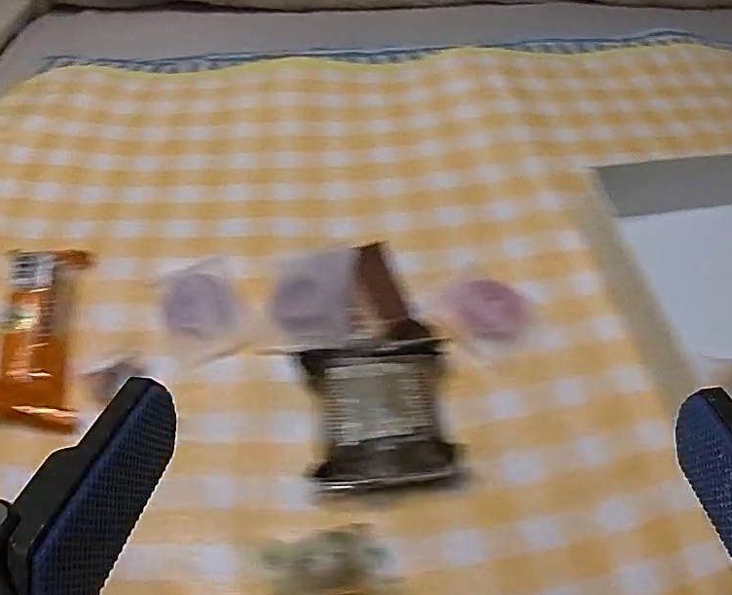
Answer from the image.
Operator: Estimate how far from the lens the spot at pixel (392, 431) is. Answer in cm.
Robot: Looks like 30 cm.
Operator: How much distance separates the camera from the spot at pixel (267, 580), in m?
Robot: The depth is 0.27 m.
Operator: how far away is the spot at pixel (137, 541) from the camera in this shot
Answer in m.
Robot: It's 0.28 m away.
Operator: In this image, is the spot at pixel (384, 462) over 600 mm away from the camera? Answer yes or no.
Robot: No.
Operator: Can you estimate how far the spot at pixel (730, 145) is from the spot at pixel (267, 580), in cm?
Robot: Close to 51 cm.
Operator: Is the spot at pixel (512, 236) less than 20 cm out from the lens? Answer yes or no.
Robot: No.
